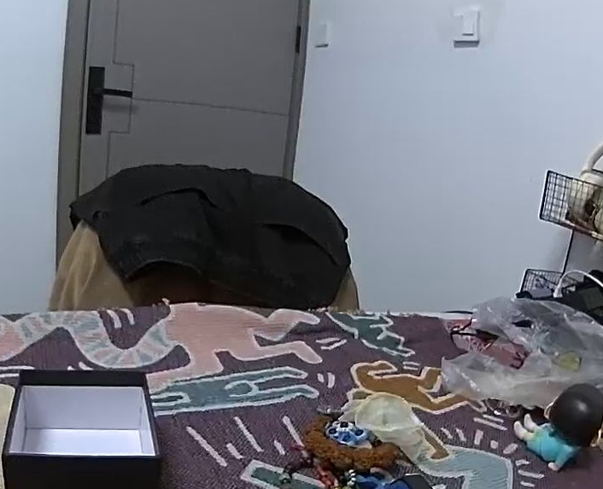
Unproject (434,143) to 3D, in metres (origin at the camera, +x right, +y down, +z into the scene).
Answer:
(0.379, -0.284, 1.429)

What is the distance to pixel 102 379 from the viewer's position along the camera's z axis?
1.296ft

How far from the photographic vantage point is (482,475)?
0.450 meters

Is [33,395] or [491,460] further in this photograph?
[491,460]

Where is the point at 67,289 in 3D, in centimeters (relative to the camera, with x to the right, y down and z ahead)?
(-37.0, 6.8, 77.7)

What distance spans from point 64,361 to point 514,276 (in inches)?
40.37

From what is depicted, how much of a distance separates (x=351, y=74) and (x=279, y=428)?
149.7cm

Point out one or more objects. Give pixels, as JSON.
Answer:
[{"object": "black box", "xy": [82, 445]}]

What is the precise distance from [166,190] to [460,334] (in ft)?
1.745

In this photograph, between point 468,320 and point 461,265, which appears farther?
point 461,265

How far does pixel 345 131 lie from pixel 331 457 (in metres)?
1.501

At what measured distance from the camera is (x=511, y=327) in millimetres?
657

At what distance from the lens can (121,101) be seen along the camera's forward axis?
67.01 inches

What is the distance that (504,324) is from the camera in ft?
2.160

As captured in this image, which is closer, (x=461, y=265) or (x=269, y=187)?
(x=269, y=187)

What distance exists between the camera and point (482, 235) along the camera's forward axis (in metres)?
1.280

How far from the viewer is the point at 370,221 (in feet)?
5.538

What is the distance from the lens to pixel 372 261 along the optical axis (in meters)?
1.667
